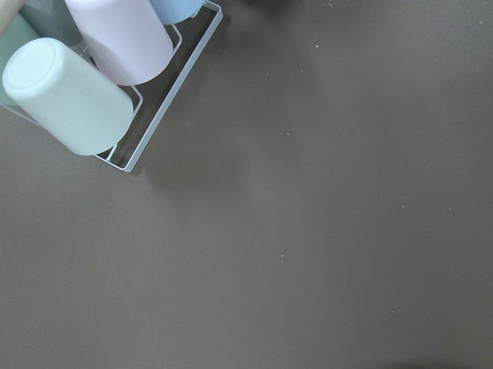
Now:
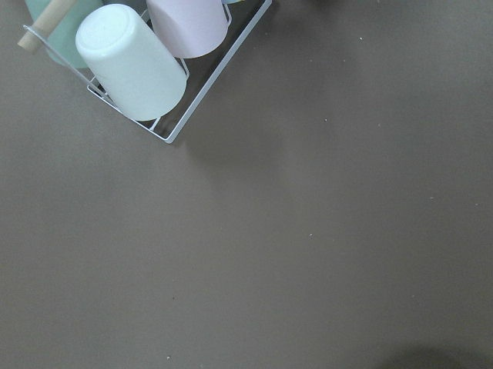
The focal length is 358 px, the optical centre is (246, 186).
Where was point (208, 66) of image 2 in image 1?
[163, 89]
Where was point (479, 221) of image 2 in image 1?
[454, 225]
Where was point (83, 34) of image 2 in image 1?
[10, 73]
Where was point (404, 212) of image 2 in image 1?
[375, 223]
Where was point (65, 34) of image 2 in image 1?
out of view
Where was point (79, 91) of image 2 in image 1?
[33, 126]
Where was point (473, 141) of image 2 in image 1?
[440, 143]
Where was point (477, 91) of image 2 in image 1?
[440, 90]
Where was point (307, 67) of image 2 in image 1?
[264, 80]
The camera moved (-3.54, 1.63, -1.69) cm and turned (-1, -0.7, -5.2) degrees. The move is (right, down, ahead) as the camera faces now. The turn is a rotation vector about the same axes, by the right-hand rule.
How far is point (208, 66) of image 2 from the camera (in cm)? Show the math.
Same point in image 1: (163, 89)
Lens distortion: small
With the camera's turn undone = (163, 89) rotated by (1, 0.7, 5.2) degrees = (177, 76)
Parallax in x = 177 - 208 = -31 px
Pixels from centre = 177 - 246 = -69 px
Depth = (focal length · move right - pixels from centre · move ahead) / parallax = (358 · (-3.54) - (-69) · (-1.69)) / (-31) = (-1267.32 - 116.61) / (-31) = -1383.93 / (-31) = 44.6 cm
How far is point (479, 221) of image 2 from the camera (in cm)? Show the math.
Same point in image 1: (454, 225)
Lens distortion: small
With the camera's turn undone = (454, 225) rotated by (1, 0.7, 5.2) degrees = (455, 238)
Parallax in x = 455 - 479 = -24 px
Pixels from centre = 455 - 246 = 209 px
Depth = (focal length · move right - pixels from centre · move ahead) / parallax = (358 · (-3.54) - 209 · (-1.69)) / (-24) = (-1267.32 - (-353.21)) / (-24) = -914.11 / (-24) = 38.1 cm
